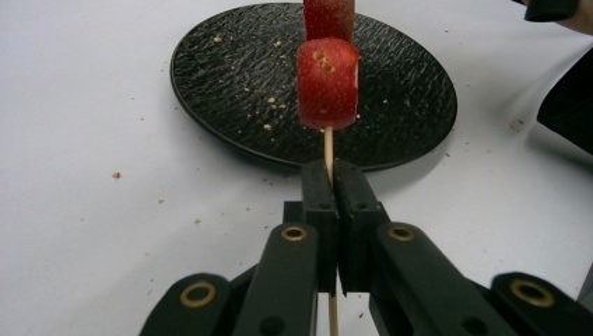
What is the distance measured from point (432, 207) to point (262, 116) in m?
0.120

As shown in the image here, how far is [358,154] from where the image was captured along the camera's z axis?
17.7cm

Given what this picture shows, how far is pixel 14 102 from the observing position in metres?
0.198

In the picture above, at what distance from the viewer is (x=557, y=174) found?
0.699 ft

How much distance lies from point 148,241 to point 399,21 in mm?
343

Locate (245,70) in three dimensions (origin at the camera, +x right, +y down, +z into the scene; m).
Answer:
(-0.039, -0.074, 0.231)

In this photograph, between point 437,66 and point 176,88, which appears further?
point 437,66

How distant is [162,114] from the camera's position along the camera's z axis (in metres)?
0.207

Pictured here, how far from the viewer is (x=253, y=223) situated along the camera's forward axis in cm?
16.2

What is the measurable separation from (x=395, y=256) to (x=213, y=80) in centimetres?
18.7

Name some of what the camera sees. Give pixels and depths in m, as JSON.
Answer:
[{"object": "skewer", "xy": [329, 147], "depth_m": 0.103}]

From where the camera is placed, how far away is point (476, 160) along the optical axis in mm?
213

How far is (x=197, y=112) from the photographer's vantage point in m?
0.178

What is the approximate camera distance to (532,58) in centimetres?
32.6

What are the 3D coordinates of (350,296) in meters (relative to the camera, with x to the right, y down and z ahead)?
(0.024, 0.057, 0.135)

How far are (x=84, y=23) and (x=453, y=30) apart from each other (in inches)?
15.02

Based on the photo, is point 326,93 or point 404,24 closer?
point 326,93
